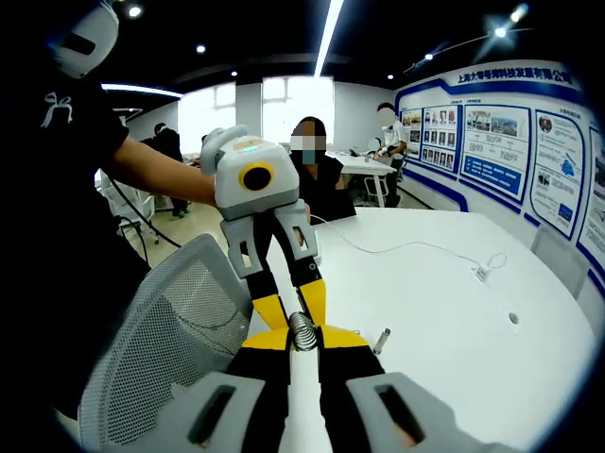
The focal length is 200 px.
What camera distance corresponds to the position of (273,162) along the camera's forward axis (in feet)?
0.480

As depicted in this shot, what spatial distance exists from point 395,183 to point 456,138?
4.302 ft

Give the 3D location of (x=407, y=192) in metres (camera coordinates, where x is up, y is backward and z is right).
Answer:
(0.907, -3.885, 2.229)

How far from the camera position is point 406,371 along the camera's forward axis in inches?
8.73

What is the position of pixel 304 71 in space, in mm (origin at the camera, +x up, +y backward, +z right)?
(3748, -3459, -26)

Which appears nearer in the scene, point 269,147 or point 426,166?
point 269,147

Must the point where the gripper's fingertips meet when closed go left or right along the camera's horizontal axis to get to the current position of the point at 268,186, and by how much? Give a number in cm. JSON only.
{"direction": "left", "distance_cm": 3.5}

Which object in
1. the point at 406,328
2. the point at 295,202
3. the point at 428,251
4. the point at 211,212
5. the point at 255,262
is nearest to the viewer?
the point at 255,262

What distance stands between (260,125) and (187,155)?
2004mm

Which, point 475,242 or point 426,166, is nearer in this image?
point 475,242

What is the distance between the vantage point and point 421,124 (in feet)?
9.433

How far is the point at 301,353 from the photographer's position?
269 mm

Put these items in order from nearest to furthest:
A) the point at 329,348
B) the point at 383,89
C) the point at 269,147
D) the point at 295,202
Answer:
the point at 329,348, the point at 269,147, the point at 295,202, the point at 383,89

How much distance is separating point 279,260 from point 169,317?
12.45 inches

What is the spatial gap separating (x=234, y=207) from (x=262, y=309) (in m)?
0.090

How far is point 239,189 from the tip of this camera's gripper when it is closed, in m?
0.117

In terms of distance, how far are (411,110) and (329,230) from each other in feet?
13.328

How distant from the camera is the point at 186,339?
22.6 cm

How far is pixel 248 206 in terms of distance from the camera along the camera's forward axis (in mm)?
170

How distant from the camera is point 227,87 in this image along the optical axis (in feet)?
11.742

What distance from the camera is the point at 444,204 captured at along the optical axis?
260.6 centimetres

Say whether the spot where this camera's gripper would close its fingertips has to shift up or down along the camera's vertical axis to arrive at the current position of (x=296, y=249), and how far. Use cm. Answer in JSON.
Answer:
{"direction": "up", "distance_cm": 4.8}

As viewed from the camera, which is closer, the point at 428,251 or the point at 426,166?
the point at 428,251

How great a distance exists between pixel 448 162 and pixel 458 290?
296.8cm

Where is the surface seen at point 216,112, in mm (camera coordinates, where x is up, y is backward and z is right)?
(2950, -3848, -2172)

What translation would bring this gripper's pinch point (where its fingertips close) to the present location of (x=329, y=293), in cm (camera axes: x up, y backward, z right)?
(-6.2, -26.5, 4.4)

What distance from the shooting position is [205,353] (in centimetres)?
24.7
